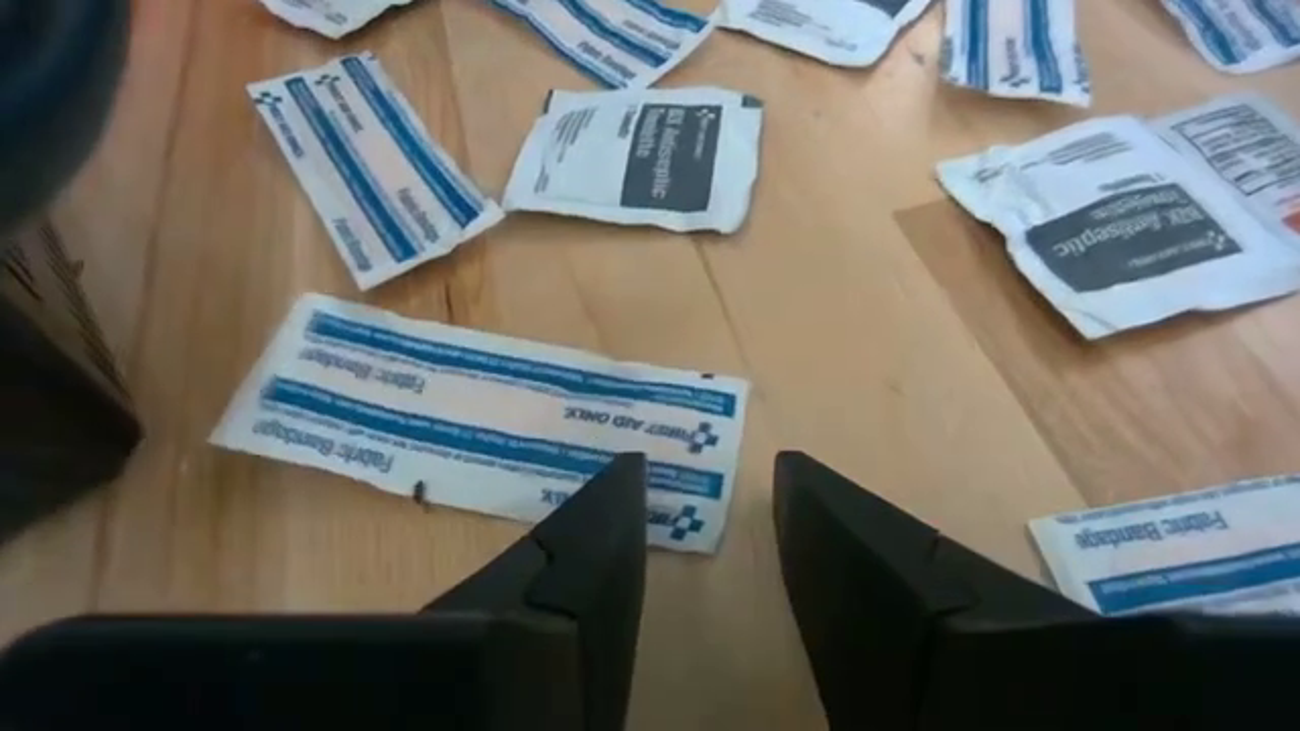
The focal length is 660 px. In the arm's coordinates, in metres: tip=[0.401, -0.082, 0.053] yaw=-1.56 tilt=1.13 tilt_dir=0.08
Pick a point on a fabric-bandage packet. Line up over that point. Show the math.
Fabric-bandage packet: pixel (484, 415)
Where the gripper would land: (717, 501)
Error right in the picture ≈ -0.043 m
Error up in the picture ≈ 0.018 m
Picture right, in the arm's axes = (cos(yaw), sin(yaw)) = (cos(-1.56), sin(-1.56)) = (0.011, -1.000)
Picture up, in the arm's axes = (-sin(yaw), cos(yaw)) = (1.000, 0.011)
Move = error right * picture right + error up * picture up = -0.043 * (0.011, -1.000) + 0.018 * (1.000, 0.011) = (0.018, 0.043) m
New position = tip + move = (0.401, -0.082) + (0.018, 0.043) = (0.419, -0.039) m
Distance to move = sqrt(0.018^2 + 0.043^2) = 0.047 m
Lined up already (within 0.02 m)? 0.047 >= 0.02, so no
